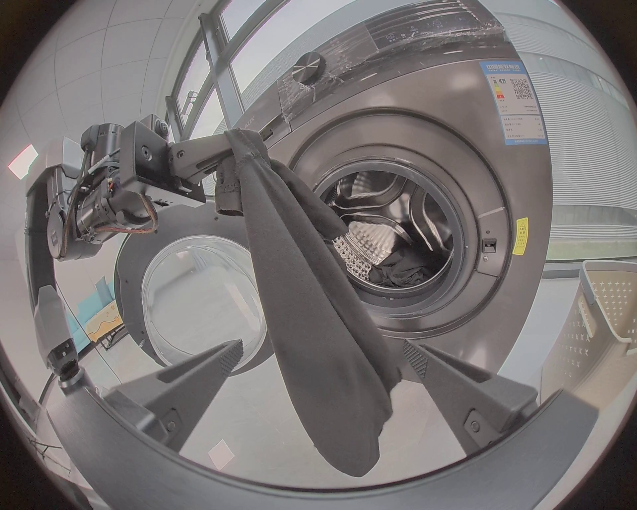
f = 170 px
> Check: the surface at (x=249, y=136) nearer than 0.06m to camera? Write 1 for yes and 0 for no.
0
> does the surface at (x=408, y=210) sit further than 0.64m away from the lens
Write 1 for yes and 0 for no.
0
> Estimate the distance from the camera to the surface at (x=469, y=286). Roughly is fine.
~0.23m
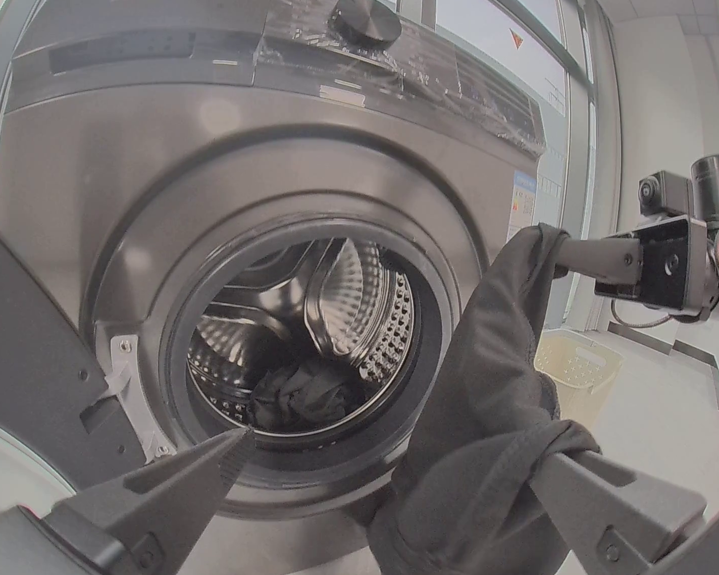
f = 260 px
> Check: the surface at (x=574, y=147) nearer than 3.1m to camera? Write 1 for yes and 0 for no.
1
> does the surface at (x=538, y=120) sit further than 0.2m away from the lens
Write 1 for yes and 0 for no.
1
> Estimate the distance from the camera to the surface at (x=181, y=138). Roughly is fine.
~0.15m
